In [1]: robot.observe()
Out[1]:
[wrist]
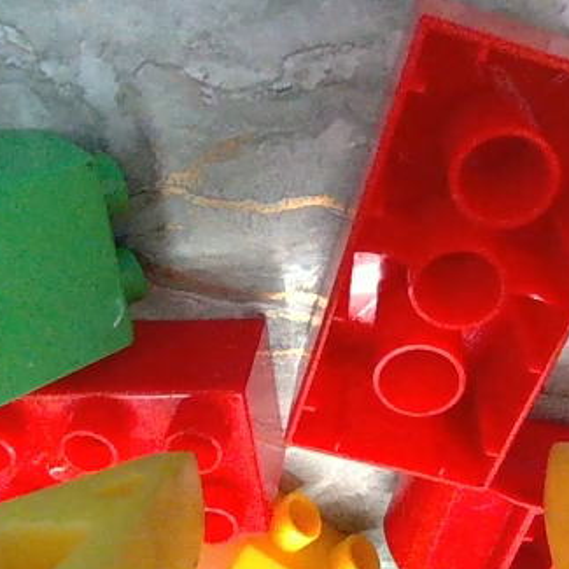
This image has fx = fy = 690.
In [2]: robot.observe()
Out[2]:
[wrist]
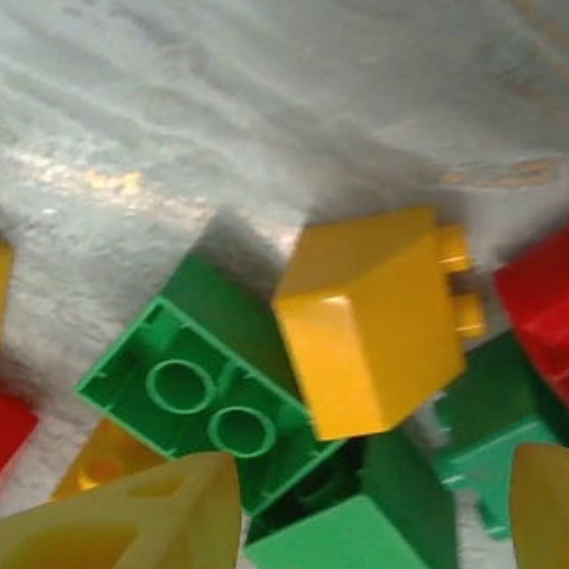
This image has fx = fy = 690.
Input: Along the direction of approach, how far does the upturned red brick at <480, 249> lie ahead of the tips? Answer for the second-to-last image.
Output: approx. 0.7 cm
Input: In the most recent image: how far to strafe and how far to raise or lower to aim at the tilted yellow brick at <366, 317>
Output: left 0.1 cm, then up 0.6 cm
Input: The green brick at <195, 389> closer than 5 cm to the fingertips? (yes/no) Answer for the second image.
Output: no
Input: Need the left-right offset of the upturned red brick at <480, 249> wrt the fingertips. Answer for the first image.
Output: right 1.3 cm
